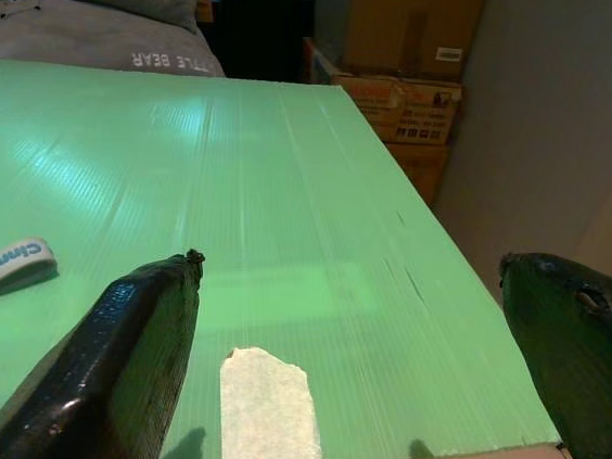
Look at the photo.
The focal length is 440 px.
How far is point (311,391) from where the picture was taken in m?
=> 0.165m
How far back from the lens is point (370,430) in m?
=> 0.155m
Estimate the distance between the camera and point (420,265). Report lengths in m.
=> 0.244m
Tell me the distance from the viewpoint to point (589,382). Report lengths in m.
=> 0.070m
Please identify which of point (491,84) and point (246,266) is nearest the camera.
=> point (246,266)
From point (311,391), how far is point (589,382) in m?
=> 0.110m
